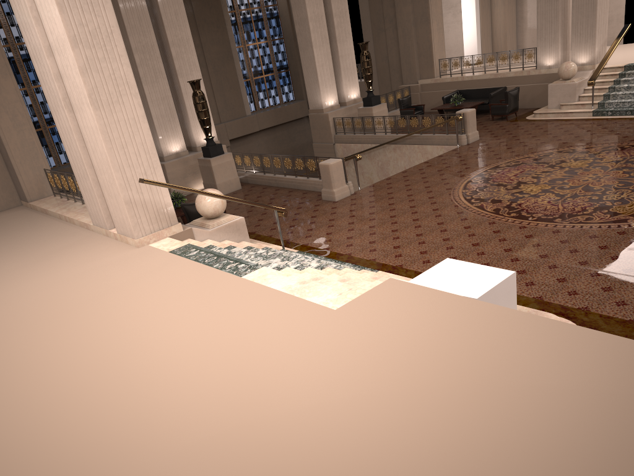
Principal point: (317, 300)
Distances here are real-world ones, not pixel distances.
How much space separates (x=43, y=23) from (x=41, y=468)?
6.03 m

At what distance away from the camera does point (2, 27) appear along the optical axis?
17615 millimetres

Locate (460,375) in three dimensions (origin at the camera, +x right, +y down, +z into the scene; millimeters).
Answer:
(995, 515, 3769)

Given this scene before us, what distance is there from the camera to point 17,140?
11569 mm

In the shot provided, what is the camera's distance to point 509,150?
509 inches

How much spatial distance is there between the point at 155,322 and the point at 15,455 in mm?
1886

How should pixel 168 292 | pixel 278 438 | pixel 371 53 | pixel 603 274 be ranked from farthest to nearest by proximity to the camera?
pixel 371 53, pixel 603 274, pixel 168 292, pixel 278 438

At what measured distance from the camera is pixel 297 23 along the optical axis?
16.9m

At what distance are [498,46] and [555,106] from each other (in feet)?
27.4

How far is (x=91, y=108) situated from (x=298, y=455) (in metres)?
5.76

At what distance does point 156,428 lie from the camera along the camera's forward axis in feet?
12.6

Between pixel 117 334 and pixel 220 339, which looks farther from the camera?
pixel 117 334

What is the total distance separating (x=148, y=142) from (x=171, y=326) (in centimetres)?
350

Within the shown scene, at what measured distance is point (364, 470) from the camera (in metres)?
3.12

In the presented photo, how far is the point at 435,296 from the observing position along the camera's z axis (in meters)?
4.87

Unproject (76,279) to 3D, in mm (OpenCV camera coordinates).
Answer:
(-3123, -270, 7083)

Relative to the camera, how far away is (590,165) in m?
10.7

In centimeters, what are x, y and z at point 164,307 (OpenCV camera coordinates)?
(-161, 7, 575)

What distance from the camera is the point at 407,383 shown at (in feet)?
12.4

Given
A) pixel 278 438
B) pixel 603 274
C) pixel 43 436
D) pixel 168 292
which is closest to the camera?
pixel 278 438

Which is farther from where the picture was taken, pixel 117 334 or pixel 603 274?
pixel 603 274

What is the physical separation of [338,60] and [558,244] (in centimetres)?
1240

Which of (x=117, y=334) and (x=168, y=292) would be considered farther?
(x=168, y=292)
